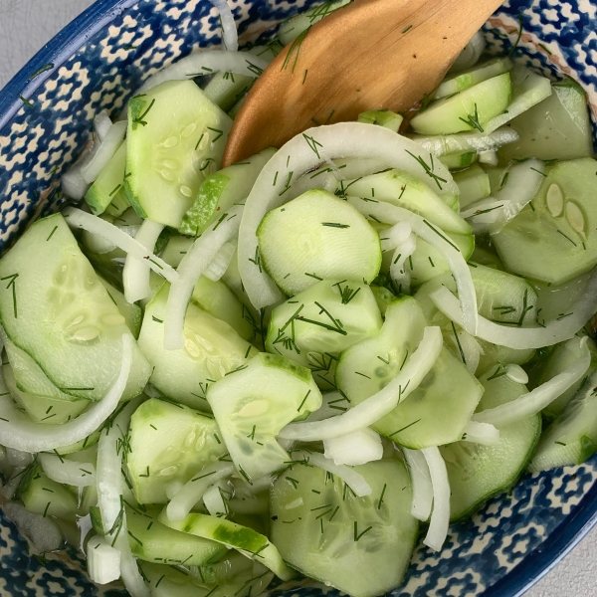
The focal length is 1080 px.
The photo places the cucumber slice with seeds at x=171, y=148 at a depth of 0.310 meters.
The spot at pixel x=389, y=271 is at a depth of 0.312 meters.
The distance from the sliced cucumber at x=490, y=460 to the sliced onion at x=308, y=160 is 0.101 meters.
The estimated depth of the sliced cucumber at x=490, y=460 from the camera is 0.310 meters.
